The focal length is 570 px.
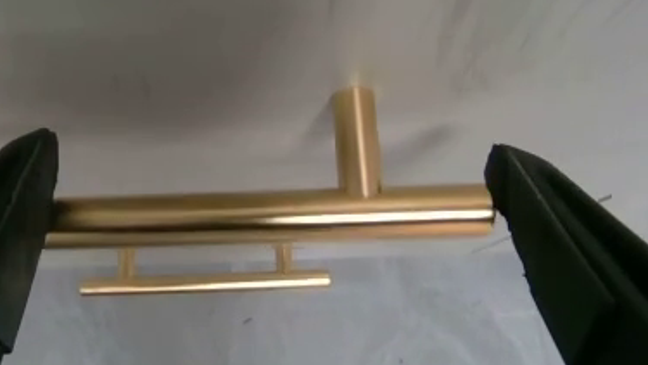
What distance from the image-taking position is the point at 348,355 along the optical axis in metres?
0.526

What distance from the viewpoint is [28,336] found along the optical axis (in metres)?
0.480

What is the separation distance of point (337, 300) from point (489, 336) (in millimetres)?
143

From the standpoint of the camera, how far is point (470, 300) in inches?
21.92

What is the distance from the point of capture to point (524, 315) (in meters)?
0.561

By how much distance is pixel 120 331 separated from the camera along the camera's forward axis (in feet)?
1.633

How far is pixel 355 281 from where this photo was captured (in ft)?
1.784

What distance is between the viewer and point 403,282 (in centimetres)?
55.1

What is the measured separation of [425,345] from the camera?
0.539 metres

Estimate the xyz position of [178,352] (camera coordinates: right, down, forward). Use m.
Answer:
(-0.131, 0.153, 0.502)

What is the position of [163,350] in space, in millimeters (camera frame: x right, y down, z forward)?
(-145, 152, 500)

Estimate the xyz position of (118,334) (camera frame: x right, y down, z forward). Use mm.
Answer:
(-187, 139, 497)

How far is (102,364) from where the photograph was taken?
48.8cm

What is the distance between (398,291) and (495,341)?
97 millimetres
